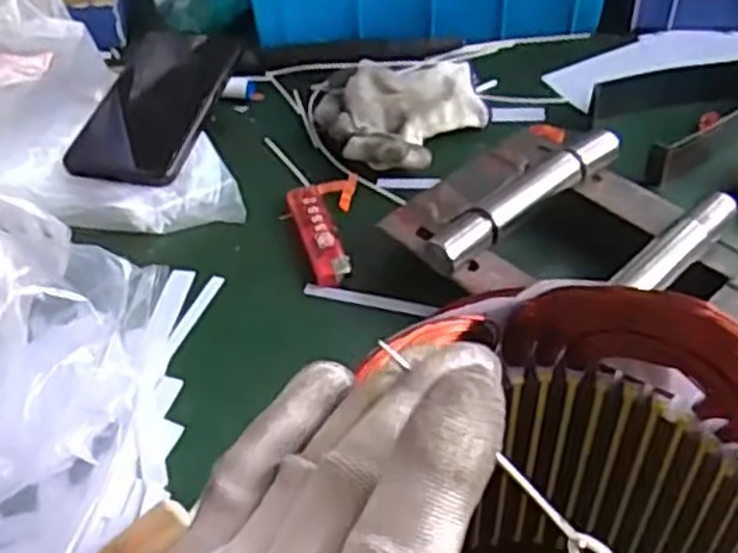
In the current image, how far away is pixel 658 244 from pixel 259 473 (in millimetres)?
319

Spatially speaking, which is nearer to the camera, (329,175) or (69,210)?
(69,210)

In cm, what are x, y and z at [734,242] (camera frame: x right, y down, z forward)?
(20.5, -1.9, 47.6)

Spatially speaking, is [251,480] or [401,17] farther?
[401,17]

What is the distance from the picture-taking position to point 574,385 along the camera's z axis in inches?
10.66

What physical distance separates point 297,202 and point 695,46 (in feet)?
1.131

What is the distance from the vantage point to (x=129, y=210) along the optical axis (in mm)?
537

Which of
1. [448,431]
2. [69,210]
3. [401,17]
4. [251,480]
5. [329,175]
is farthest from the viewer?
[401,17]

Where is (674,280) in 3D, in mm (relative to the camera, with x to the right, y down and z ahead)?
(161, 2, 448)

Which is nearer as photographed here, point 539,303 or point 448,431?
point 448,431

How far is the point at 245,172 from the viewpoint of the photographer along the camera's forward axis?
0.576 m

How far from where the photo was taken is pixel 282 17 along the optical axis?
66.3cm

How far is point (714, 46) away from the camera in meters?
0.665

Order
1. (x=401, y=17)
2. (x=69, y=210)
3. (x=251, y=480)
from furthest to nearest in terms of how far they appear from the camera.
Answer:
(x=401, y=17) → (x=69, y=210) → (x=251, y=480)

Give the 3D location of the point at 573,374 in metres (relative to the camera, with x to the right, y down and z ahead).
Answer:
(0.065, 0.031, 0.270)

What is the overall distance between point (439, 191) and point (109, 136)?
0.878 feet

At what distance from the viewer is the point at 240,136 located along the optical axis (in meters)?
0.611

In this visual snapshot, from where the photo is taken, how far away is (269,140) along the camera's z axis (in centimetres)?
60.4

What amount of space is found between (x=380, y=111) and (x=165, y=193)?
0.524 feet

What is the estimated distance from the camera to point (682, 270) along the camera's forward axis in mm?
449

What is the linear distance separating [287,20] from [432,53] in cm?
11.5

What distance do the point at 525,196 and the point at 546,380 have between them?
0.766 ft

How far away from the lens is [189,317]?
492 mm
